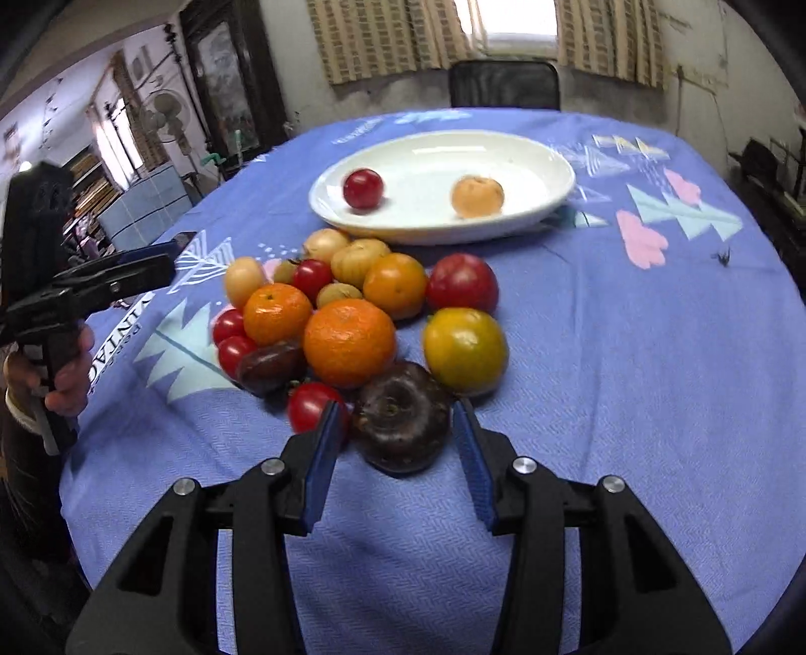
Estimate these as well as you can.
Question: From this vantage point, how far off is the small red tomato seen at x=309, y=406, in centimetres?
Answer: About 13.1 centimetres.

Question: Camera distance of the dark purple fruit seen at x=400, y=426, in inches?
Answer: About 4.8 inches.

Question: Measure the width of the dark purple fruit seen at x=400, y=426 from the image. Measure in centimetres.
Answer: About 4.6 centimetres.

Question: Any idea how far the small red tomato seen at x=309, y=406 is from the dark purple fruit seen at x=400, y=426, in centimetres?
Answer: About 4.2 centimetres.

